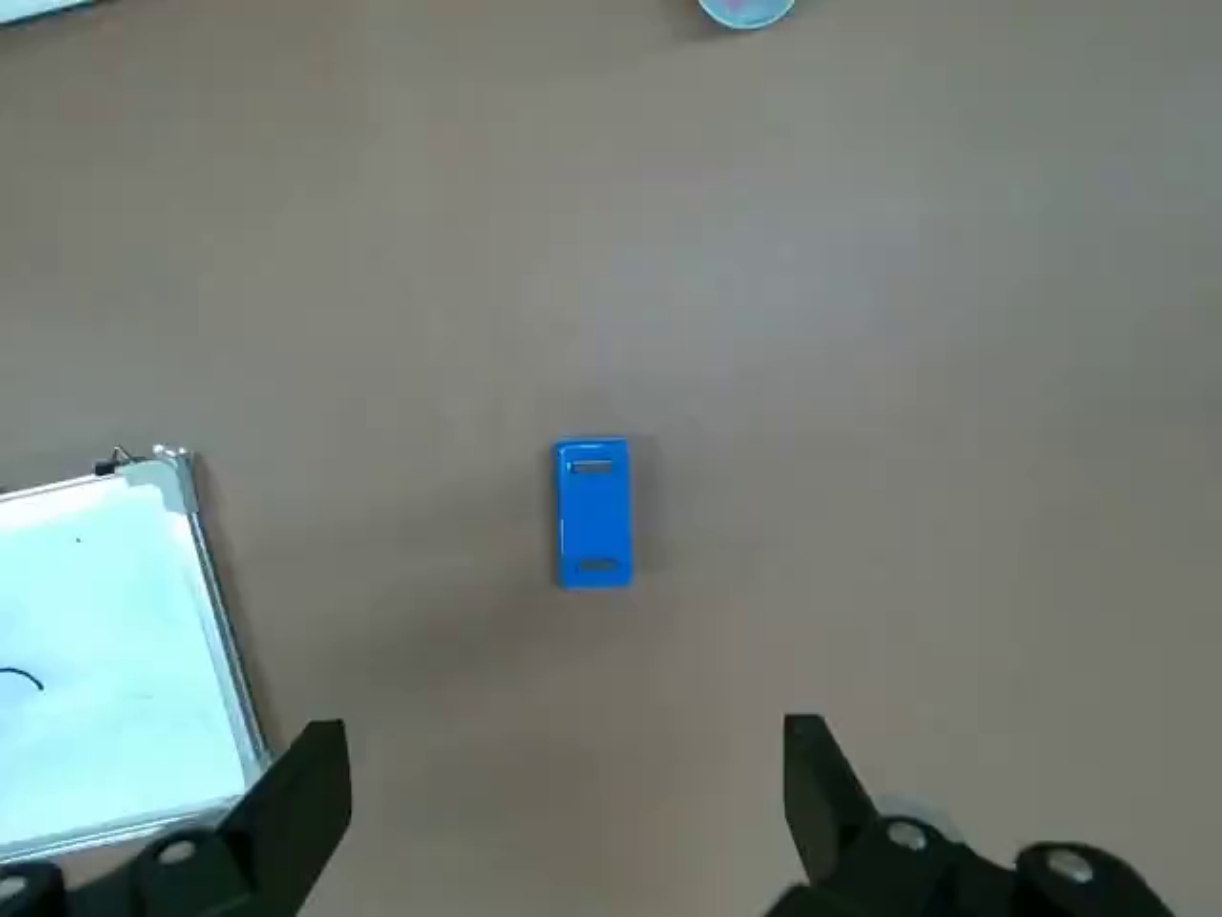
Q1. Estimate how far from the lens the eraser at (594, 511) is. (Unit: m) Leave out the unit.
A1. 0.538

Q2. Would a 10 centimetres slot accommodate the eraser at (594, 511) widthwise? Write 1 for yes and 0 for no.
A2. 1

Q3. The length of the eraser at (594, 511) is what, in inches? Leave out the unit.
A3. 4.4

